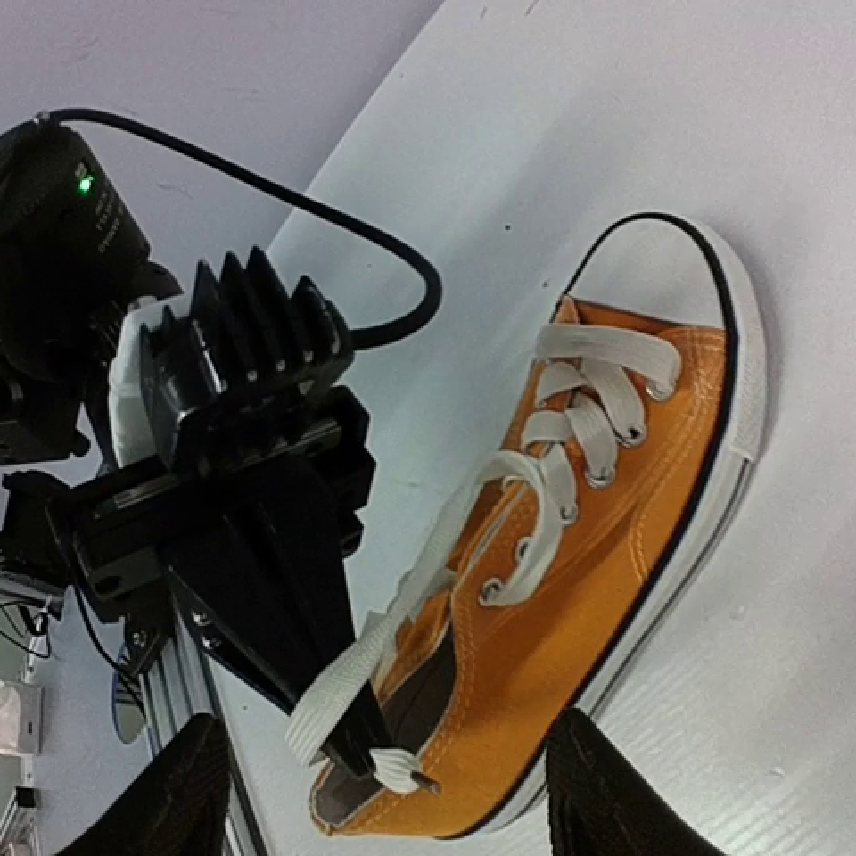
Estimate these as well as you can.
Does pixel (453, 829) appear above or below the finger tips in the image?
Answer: Below
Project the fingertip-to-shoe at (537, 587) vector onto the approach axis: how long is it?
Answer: Approx. 7.8 cm
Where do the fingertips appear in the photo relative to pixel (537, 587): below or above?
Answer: Below
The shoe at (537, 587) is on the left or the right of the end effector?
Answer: Right
